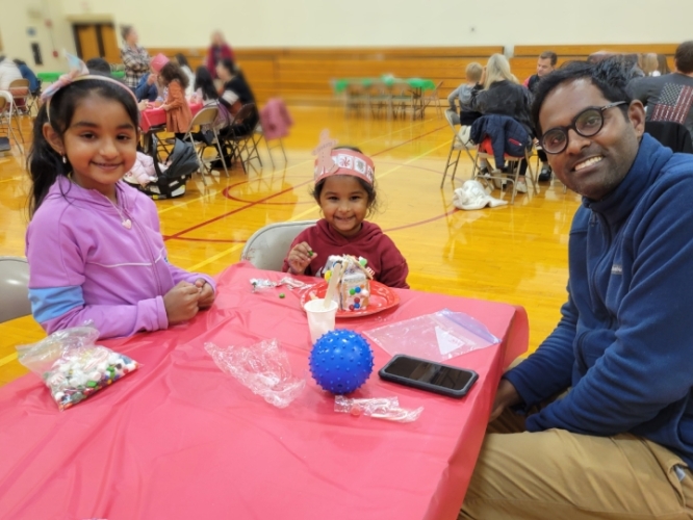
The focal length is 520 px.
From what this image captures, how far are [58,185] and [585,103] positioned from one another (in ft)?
4.31

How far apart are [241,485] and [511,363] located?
3.49ft

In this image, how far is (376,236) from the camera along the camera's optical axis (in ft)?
6.64

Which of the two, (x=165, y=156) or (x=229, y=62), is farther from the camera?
(x=165, y=156)

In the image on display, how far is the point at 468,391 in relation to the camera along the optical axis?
3.51ft

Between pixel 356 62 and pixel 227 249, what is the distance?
13.0 ft

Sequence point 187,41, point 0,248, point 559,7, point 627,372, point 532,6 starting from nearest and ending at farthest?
point 187,41, point 532,6, point 559,7, point 627,372, point 0,248

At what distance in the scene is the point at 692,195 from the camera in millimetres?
1068

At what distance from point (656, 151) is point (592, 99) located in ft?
0.64

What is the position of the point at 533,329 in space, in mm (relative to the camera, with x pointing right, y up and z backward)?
(1041, -386, -2877)

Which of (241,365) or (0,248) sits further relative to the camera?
(0,248)

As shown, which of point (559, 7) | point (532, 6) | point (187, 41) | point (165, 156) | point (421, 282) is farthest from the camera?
point (165, 156)

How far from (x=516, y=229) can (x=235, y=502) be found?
13.9 feet

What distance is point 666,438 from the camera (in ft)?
3.78

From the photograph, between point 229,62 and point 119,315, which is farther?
point 119,315

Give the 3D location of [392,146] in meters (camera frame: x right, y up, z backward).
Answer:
(0.75, 1.84, -8.34)

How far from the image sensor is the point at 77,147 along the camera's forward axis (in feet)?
4.20

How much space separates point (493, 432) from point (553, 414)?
1.01 ft

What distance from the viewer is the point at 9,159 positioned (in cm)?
851

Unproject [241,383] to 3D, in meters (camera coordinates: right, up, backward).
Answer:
(-0.22, -0.26, -1.11)

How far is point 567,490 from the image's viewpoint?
1.16 metres

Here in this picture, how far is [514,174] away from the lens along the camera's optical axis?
19.6 feet

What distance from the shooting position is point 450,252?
4.09 m
